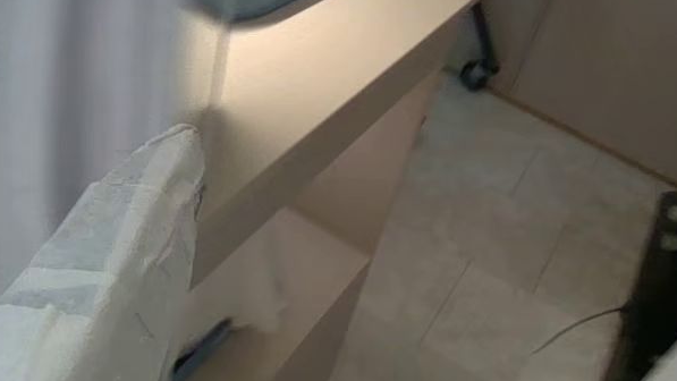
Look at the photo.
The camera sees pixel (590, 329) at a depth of 1.57 m.
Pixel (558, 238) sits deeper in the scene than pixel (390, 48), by 0.97 m.
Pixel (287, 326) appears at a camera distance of 1.11 m.
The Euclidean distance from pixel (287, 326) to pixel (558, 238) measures 0.88 m.
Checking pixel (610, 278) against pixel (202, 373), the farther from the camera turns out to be pixel (610, 278).
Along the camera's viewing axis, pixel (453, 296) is 1.52 m out.
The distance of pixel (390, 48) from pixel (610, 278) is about 1.16 m.
